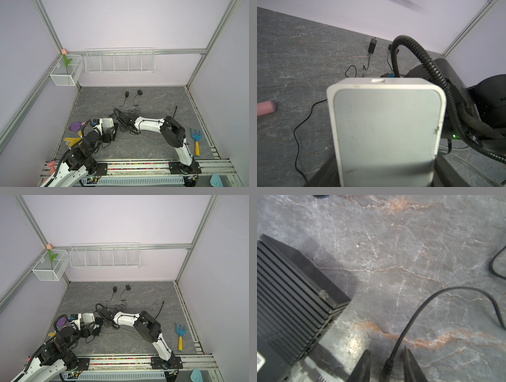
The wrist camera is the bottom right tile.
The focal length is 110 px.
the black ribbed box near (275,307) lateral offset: left by 74 mm
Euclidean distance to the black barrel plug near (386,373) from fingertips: 15 mm
